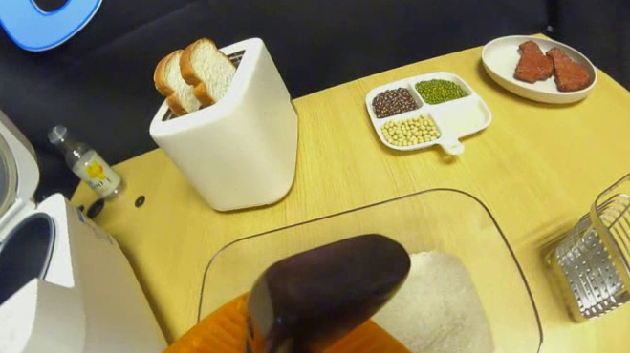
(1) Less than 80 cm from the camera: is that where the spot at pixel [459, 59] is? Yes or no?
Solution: yes
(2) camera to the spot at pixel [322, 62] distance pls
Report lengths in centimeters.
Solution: 57.8 cm
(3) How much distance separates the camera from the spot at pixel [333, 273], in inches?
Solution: 2.8 in
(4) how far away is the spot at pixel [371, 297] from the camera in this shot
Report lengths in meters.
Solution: 0.068 m
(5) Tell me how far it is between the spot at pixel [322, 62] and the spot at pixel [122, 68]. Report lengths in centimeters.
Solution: 40.7 cm
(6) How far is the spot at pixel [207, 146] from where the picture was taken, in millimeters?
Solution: 296 mm
